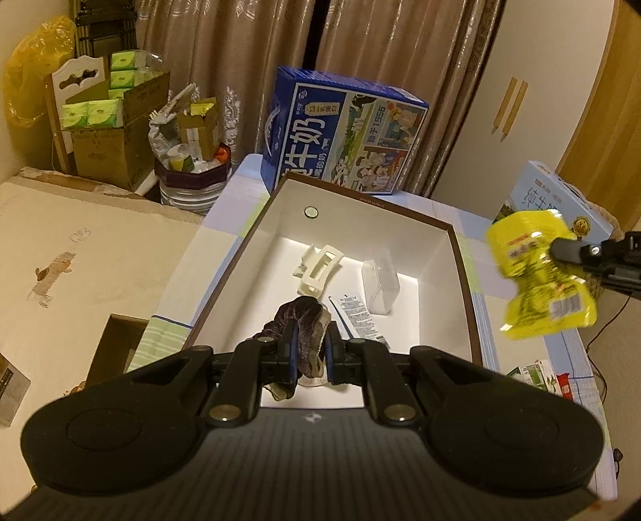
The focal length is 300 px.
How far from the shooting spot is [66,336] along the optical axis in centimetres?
49.0

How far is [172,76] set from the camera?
4.256ft

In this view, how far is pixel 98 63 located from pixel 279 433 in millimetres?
1519

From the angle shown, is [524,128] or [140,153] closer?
[524,128]

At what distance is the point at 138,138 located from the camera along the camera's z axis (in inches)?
35.41

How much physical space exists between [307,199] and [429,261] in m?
0.205

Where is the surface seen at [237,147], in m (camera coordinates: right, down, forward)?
(-0.435, -0.607, 1.592)

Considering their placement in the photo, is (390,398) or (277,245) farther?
(277,245)

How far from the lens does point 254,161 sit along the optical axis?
622 millimetres

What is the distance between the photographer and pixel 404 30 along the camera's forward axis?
3.436 feet

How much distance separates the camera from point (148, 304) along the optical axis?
622mm

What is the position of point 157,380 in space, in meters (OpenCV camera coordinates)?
(-0.045, 0.036, 0.072)

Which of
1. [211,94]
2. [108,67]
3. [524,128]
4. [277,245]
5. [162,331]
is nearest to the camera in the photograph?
[162,331]

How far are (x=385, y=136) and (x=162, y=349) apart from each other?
1.655ft

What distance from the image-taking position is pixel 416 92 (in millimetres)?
1247

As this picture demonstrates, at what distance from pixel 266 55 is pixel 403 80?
26.88 inches

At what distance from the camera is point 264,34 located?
3.806 ft

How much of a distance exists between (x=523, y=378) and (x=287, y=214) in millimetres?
427

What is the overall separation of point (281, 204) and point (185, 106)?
2.735ft

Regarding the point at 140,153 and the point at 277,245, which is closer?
the point at 277,245

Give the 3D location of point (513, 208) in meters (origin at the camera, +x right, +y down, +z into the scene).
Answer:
(0.495, -0.113, 0.619)

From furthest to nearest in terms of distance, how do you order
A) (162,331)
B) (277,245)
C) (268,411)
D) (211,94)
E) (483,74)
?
(211,94) → (483,74) → (277,245) → (162,331) → (268,411)

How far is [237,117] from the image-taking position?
1.476 meters
